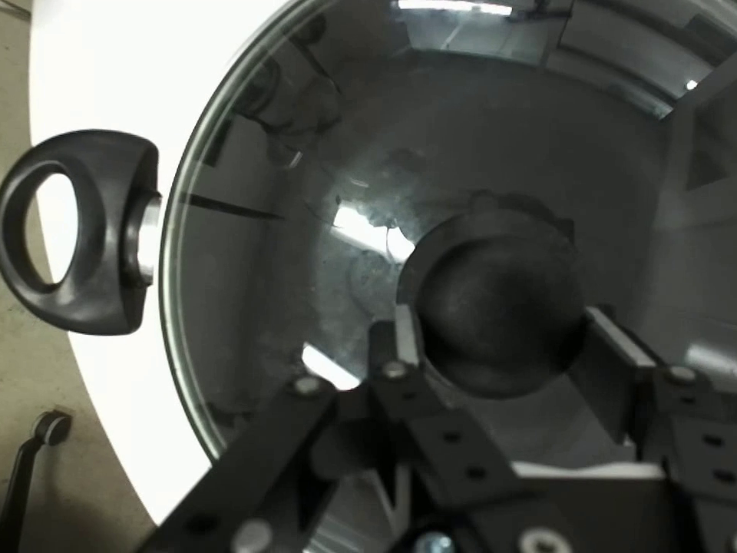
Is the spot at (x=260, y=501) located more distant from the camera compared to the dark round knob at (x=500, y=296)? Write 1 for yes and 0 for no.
0
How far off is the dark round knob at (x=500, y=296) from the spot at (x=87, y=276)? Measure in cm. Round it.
16 cm
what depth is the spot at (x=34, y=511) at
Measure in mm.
1179 mm
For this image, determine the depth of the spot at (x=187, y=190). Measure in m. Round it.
0.22 m
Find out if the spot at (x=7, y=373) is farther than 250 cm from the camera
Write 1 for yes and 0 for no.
0
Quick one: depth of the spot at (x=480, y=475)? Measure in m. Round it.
0.09 m
